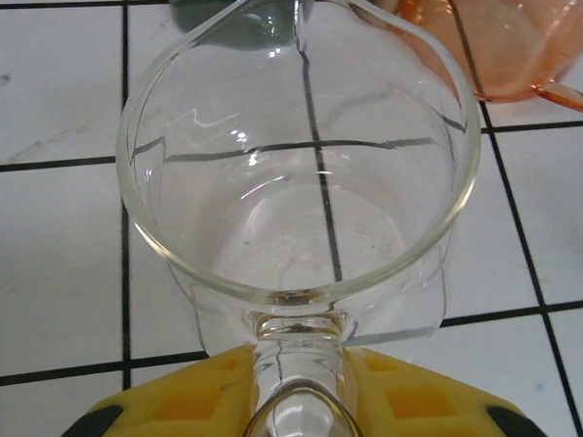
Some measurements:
Q1. how far between the spot at (176, 339) and the spot at (202, 33)
In inches, please. Answer in a sentence.
A1. I'd say 6.5 inches.

Q2. What is the distance between the spot at (101, 284) and the spot at (117, 48), measured point to point? In inches, please. Tell me briefly.
A2. Approximately 5.2 inches.

Q3. How far is the spot at (508, 349) from me, looking through this camera? In inches, please. Answer in a sentence.
A3. The camera is 7.2 inches from the spot at (508, 349).

Q4. Depth of the spot at (176, 339) from the viewer? In inches, please. Answer in a sentence.
A4. It's 6.8 inches away.

